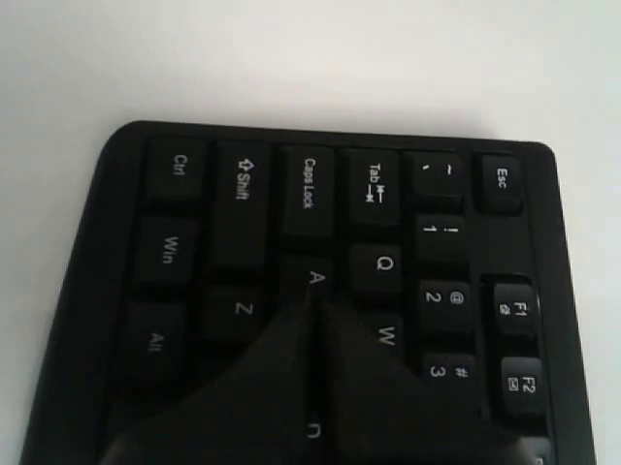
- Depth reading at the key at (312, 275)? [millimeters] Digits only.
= 130
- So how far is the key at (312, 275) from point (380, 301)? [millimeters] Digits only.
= 20
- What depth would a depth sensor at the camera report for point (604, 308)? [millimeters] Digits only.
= 152
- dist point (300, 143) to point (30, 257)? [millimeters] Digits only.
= 87
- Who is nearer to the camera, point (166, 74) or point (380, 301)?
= point (380, 301)
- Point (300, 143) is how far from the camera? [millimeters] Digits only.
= 145
